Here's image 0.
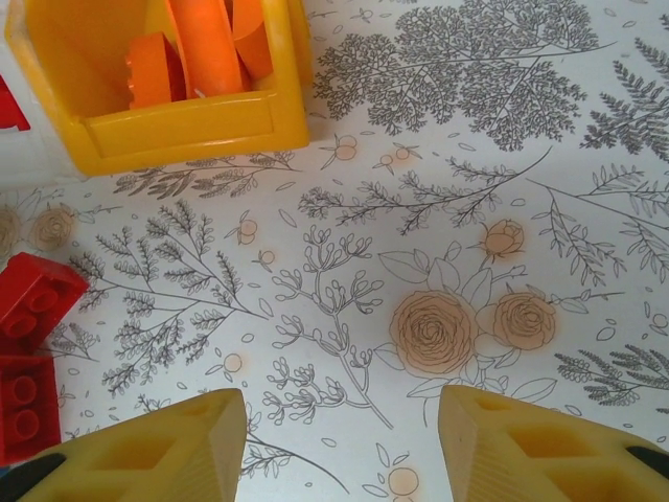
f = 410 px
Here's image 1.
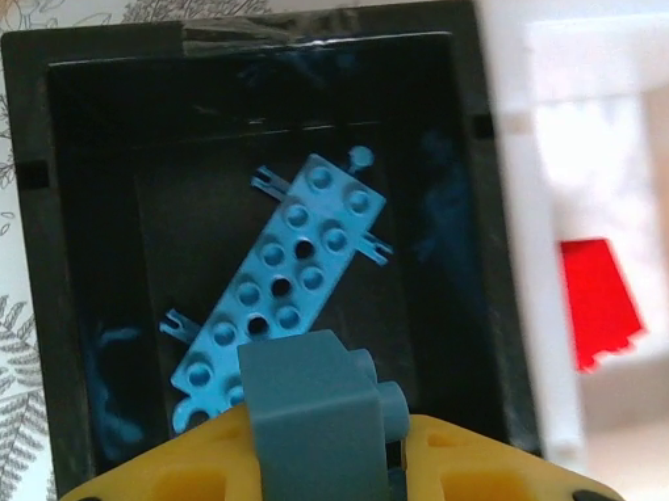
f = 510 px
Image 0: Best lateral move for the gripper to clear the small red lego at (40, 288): right.
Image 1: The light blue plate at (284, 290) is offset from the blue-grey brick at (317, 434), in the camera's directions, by 14 millimeters left, 11 millimeters up and 116 millimeters forward.
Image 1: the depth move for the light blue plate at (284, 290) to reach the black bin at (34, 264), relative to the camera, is closer
